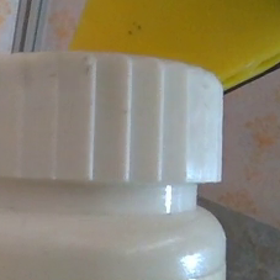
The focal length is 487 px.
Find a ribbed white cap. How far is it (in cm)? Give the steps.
Location: (89, 119)
Opposite edges: (83, 182), (88, 54)
Size in pixels = √((88 - 83)² + (182 - 54)²) = 128 px
Actual size ≈ 1.5 cm
Depth = focal length × actual size / size in pixels = 487 × 1.5 / 128 = 5.7 cm
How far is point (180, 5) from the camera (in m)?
0.111
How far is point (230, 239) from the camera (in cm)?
58.1
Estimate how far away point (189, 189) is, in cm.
6.6
